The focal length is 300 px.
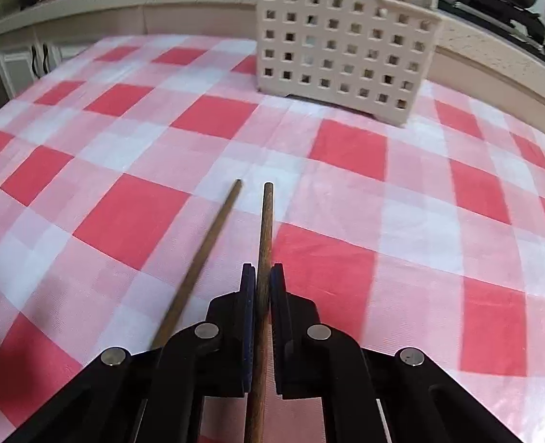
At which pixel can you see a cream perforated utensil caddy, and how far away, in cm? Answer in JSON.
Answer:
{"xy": [333, 42], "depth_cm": 20.0}

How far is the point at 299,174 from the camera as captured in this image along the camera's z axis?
19.0cm

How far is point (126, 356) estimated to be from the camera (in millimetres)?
67

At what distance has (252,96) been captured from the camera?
25.1 centimetres

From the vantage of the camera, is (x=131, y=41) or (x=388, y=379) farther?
(x=131, y=41)

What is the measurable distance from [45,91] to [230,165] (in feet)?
0.98

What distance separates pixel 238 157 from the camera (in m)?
0.20

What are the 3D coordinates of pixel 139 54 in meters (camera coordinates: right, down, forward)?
(-0.179, -0.223, 0.326)

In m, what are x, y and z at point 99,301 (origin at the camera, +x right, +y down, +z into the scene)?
(-0.086, 0.042, 0.128)

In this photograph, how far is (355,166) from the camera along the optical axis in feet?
0.65

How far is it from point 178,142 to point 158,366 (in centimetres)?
17.4

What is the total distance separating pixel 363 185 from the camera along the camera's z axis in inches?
7.39

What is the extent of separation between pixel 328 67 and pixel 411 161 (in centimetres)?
10.1

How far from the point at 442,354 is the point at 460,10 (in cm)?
53.5

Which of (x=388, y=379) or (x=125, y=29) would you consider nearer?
(x=388, y=379)

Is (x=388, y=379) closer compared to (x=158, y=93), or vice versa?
(x=388, y=379)

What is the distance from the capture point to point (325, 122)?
23.0cm

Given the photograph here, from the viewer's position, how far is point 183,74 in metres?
0.28
